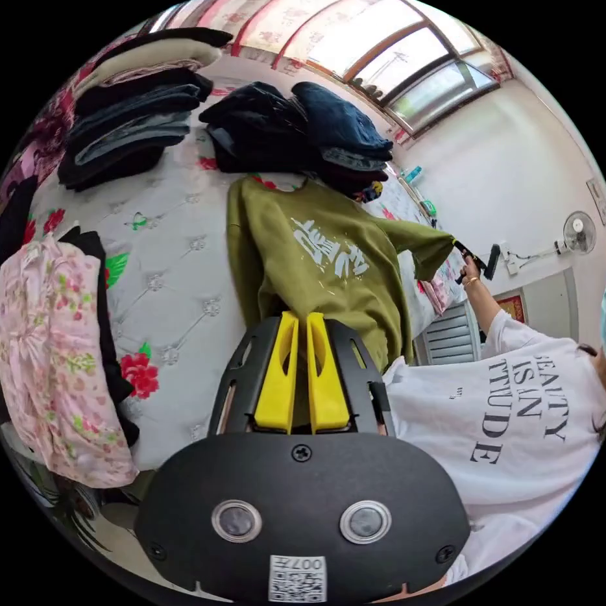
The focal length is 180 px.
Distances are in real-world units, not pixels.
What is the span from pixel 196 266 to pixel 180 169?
36.7 cm

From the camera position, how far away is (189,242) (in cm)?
37.2

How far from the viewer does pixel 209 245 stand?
39.8cm

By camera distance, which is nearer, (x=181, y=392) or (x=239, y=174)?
(x=181, y=392)

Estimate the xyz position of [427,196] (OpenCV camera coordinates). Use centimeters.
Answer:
(161.7, -142.3, 182.9)

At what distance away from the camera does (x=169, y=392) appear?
264 millimetres

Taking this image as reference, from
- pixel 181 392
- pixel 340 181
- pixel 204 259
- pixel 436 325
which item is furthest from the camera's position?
pixel 436 325

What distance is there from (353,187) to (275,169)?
383mm

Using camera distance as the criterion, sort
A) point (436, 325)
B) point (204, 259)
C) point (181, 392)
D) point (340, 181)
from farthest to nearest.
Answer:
point (436, 325) > point (340, 181) > point (204, 259) > point (181, 392)

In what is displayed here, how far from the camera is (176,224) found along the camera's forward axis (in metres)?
0.365

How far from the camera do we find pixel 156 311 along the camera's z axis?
0.299 m

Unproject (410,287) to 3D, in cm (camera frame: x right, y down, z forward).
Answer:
(56.0, -8.5, 85.4)

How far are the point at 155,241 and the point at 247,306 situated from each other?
274 mm

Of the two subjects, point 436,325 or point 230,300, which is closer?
point 230,300

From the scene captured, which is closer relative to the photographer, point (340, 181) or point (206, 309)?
point (206, 309)

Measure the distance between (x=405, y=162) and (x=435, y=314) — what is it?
7.481 feet

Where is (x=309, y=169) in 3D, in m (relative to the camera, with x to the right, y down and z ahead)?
(0.025, -0.547, 0.633)

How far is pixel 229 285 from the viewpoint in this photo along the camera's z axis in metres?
0.398

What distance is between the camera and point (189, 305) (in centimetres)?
34.0

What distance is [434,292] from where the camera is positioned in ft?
3.129

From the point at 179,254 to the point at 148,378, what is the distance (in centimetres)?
27.3

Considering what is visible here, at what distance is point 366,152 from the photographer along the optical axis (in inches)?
22.25

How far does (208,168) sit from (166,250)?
0.340m
